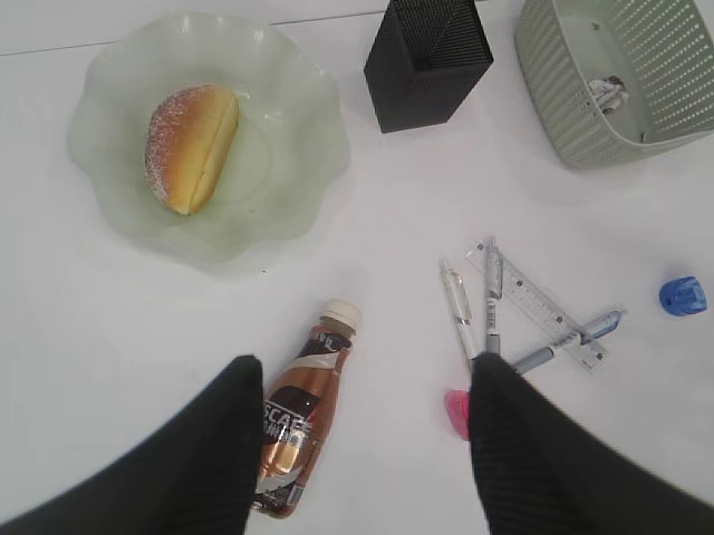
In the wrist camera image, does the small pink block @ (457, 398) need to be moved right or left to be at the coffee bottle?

Left.

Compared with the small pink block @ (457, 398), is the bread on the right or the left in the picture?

Left.

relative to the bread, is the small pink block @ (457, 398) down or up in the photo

Down.

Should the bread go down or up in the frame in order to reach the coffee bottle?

Down.

